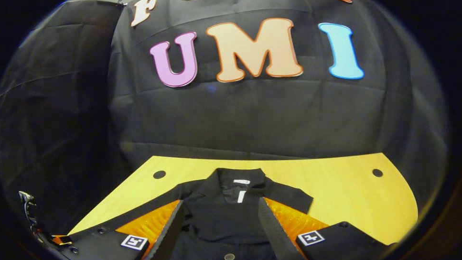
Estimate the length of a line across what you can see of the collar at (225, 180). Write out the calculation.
Physical size ≈ 20.1 cm
Opposite edges: (202, 183), (265, 175)
Size in the image = √((265 − 202)² + (183 − 175)²) = 64 px
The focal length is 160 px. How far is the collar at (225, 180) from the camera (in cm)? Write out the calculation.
Distance from the camera = focal length × physical size / size in the image = 160 × 20.1 / 64 = 50.2 cm
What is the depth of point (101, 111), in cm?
75.4
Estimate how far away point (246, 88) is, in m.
0.610
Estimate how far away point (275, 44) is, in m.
0.469
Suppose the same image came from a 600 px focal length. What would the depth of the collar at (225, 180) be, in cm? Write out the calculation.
Distance from the camera = focal length × physical size / size in the image = 600 × 20.1 / 64 = 188.4 cm
